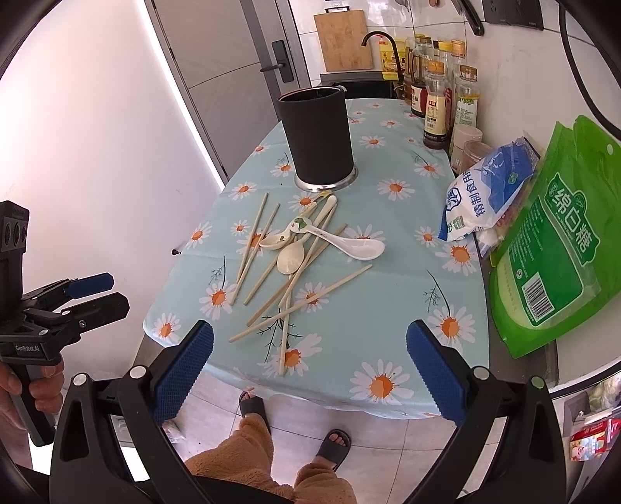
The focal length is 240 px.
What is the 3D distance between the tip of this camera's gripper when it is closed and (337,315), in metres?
0.138

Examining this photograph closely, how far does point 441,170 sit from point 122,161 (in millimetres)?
1552

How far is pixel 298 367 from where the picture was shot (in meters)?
0.231

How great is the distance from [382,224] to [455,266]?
120mm

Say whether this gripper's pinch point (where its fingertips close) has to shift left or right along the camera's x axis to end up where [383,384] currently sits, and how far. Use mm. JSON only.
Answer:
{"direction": "right", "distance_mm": 73}

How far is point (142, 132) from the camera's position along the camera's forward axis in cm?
108.9

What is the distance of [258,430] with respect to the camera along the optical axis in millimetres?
677

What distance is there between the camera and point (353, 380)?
0.212 metres

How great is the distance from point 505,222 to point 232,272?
373 millimetres

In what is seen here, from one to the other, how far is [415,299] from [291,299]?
0.482 feet

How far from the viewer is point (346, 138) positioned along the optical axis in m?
0.348

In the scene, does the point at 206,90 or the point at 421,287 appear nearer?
the point at 421,287

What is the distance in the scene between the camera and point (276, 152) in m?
0.537

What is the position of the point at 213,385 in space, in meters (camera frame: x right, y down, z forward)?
(-0.507, 0.689, 1.070)

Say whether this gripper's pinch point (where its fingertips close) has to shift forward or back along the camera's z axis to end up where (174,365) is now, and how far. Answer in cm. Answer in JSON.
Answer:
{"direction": "back", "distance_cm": 5.7}

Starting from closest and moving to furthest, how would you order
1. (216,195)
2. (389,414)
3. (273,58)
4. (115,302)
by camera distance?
(115,302)
(389,414)
(273,58)
(216,195)

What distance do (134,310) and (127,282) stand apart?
0.199 metres

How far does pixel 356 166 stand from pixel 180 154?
5.080 ft

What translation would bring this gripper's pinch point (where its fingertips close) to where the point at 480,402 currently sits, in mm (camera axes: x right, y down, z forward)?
(51, 8, -82)

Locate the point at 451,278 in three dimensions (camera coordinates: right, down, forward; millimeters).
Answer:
(176, 27, 253)

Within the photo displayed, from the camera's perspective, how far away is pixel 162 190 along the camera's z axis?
136.7 centimetres

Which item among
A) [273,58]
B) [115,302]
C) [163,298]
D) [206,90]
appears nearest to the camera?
[115,302]

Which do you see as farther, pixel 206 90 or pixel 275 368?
pixel 206 90

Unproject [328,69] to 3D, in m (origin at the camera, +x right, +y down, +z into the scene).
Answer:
(0.106, -1.003, 0.986)

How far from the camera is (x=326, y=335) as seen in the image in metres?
0.249

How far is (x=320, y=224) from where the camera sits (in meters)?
0.353

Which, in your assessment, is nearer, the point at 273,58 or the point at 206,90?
the point at 273,58
